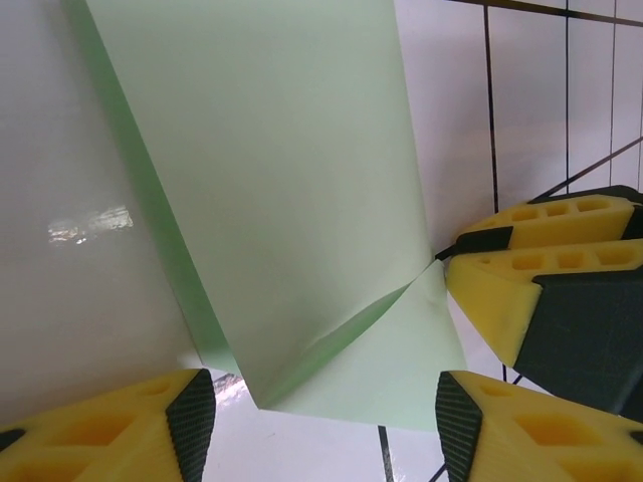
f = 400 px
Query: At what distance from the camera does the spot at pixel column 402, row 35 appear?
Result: It's roughly 136 millimeters from the lens.
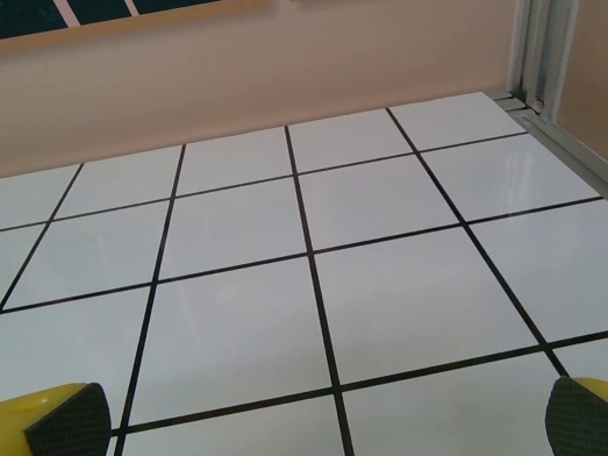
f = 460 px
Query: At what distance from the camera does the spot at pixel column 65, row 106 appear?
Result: It's roughly 455 millimeters from the lens.
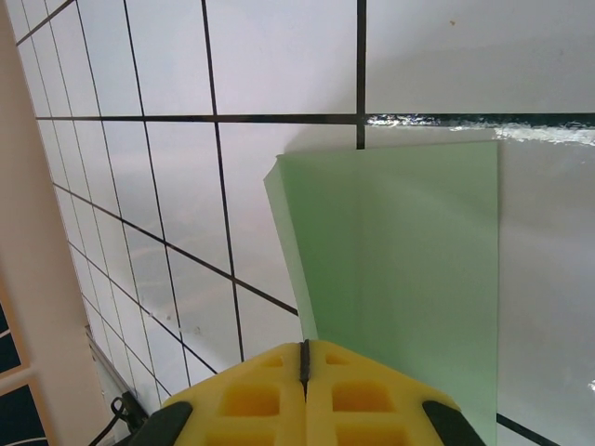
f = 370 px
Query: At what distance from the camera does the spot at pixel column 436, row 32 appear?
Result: It's roughly 109 millimeters from the lens.
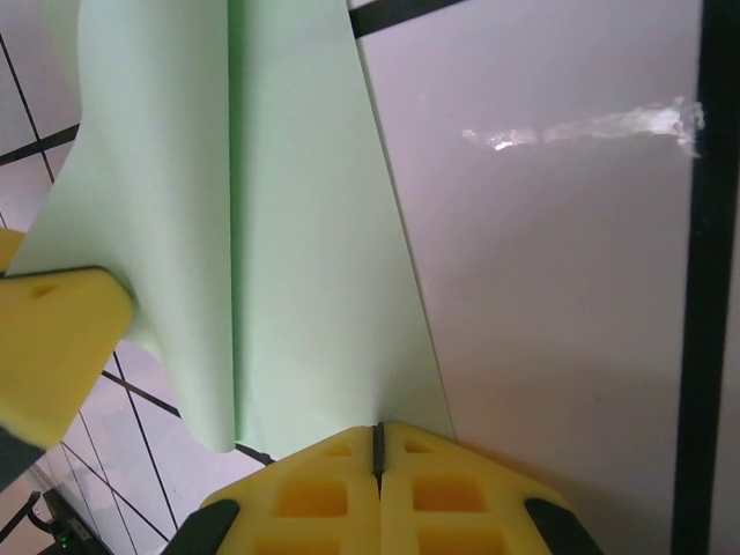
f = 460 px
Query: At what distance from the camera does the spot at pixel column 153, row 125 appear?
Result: It's roughly 75 millimeters from the lens.
